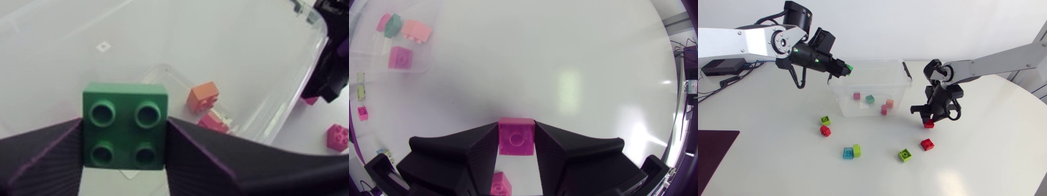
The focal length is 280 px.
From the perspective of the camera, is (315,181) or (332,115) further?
(332,115)

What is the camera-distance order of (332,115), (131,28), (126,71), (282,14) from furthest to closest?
1. (332,115)
2. (126,71)
3. (131,28)
4. (282,14)

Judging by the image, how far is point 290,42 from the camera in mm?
262

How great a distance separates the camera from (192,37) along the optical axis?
0.344 metres

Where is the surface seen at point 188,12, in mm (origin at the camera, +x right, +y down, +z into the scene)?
(19, -101, 324)

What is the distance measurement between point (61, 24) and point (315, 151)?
0.366 meters

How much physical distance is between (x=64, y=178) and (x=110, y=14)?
204mm

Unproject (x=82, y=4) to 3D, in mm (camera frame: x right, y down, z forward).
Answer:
(-76, -78, 214)

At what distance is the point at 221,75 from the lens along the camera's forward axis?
35.8cm

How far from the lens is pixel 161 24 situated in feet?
1.085

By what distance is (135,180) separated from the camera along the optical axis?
0.994 ft

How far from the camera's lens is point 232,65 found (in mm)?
335

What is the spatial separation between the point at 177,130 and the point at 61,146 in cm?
3.7

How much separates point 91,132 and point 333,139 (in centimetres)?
37.9

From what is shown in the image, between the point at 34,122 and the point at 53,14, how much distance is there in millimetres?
117

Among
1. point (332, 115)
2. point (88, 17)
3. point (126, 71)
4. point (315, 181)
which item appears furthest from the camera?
point (332, 115)

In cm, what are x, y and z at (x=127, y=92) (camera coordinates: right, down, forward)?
(-1.7, -0.2, 10.0)

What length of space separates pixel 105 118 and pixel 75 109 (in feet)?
0.715

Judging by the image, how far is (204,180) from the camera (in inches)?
2.59

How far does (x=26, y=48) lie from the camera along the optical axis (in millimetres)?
193

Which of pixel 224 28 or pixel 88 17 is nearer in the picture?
pixel 88 17

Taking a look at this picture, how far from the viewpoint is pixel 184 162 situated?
0.083m

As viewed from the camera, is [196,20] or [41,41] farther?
[196,20]
